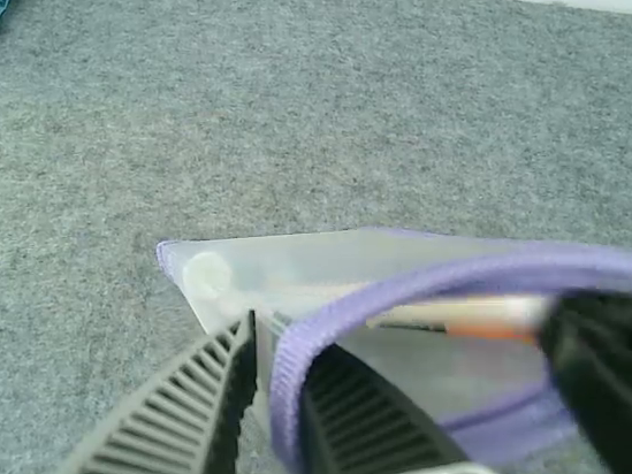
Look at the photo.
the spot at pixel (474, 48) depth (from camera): 43 centimeters.
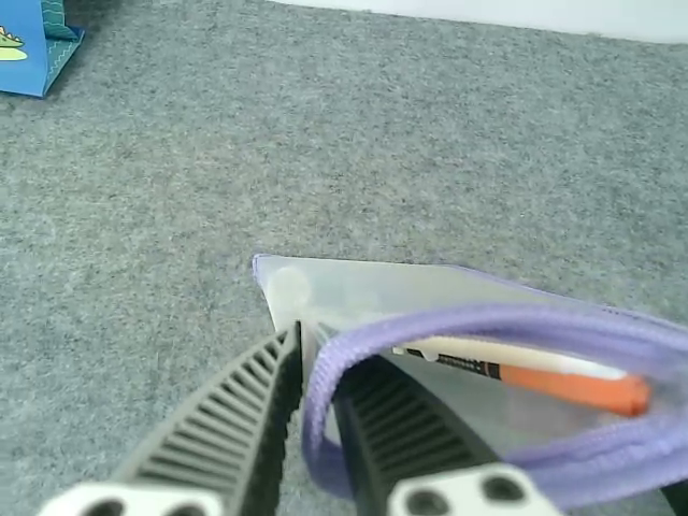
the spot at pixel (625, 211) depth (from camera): 36 centimeters.
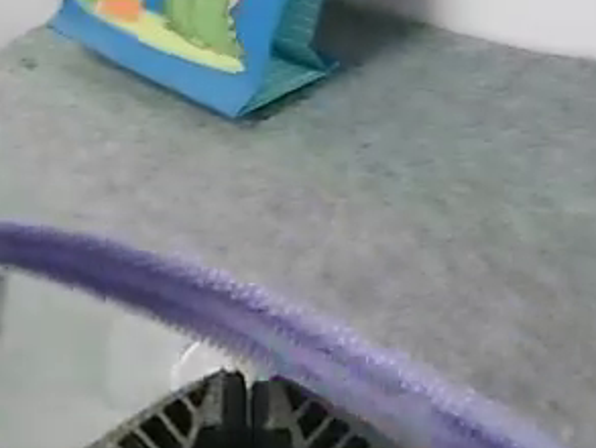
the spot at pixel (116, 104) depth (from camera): 56 centimeters.
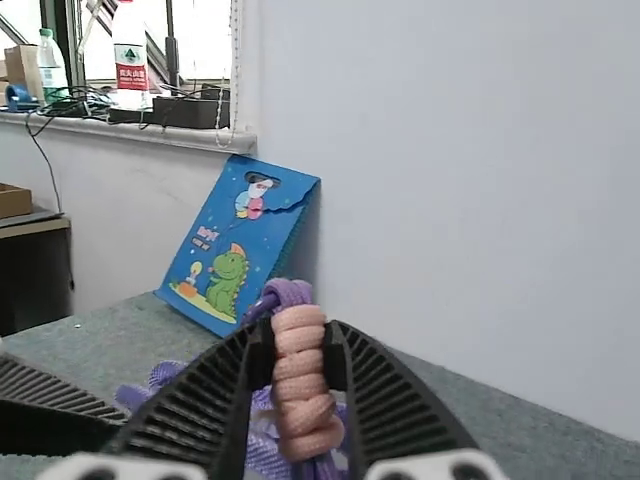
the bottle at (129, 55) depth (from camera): 96 centimeters.
